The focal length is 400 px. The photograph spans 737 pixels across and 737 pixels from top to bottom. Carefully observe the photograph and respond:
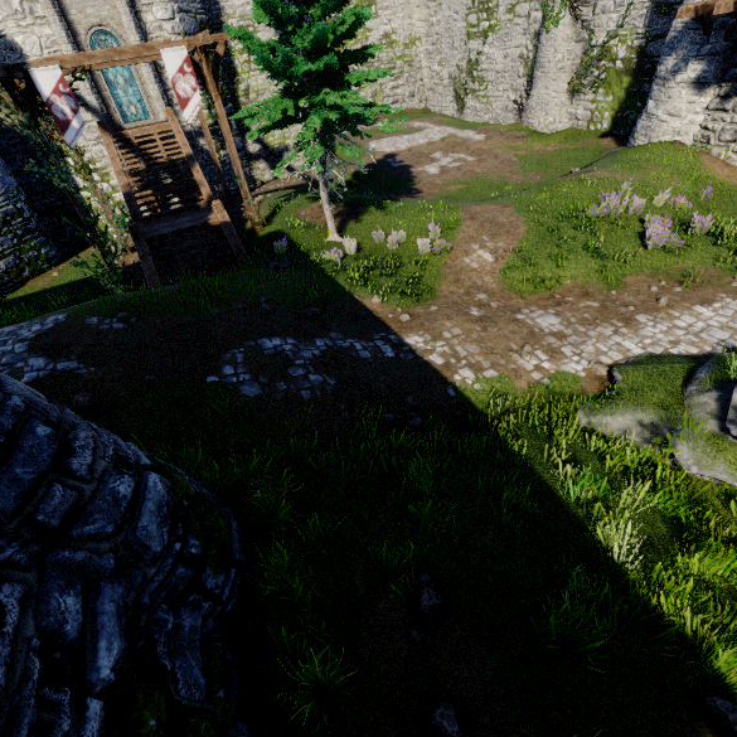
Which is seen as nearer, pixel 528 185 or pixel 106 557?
pixel 106 557

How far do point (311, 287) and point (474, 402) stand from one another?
5.99m

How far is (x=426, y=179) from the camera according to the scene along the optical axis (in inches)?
909

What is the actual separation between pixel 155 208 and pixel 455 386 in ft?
49.2

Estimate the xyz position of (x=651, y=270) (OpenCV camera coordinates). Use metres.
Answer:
(9.11, -3.18, 12.90)

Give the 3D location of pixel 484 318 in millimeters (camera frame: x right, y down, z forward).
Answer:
(3363, -1479, 11649)

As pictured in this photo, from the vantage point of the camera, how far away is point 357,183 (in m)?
24.5

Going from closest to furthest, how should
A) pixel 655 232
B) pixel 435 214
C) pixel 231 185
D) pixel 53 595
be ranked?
pixel 53 595 < pixel 655 232 < pixel 435 214 < pixel 231 185

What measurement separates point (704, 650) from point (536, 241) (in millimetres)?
12514

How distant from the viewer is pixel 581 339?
10649mm

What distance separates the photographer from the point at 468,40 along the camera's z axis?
3092 centimetres

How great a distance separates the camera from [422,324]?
37.6ft

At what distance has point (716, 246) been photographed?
519 inches

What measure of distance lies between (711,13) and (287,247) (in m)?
19.4

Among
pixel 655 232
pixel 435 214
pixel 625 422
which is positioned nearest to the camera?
pixel 625 422

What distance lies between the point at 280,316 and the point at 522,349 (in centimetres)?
636

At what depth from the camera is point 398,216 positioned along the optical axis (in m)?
17.2

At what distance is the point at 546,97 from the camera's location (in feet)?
84.8

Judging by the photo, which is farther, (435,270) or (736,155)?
(736,155)

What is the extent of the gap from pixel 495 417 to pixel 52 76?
626 inches

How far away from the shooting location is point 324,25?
36.8 ft

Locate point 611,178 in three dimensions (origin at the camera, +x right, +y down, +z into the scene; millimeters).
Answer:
(10104, -7925, 16597)

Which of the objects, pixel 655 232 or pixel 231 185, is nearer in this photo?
pixel 655 232
